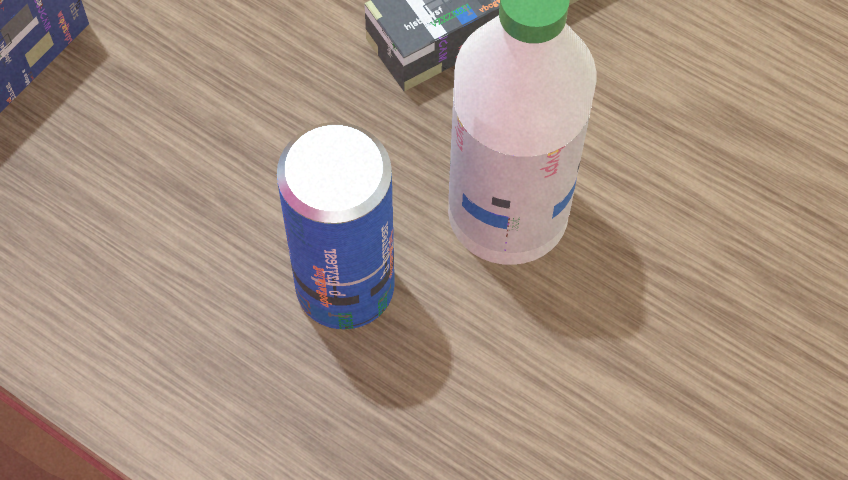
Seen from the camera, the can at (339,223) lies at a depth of 69.4 cm.
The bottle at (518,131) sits 70.1 cm from the camera.
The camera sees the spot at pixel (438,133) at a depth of 86.4 cm.
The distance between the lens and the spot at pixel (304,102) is 87.2 cm.
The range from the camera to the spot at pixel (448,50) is 86.4 cm.
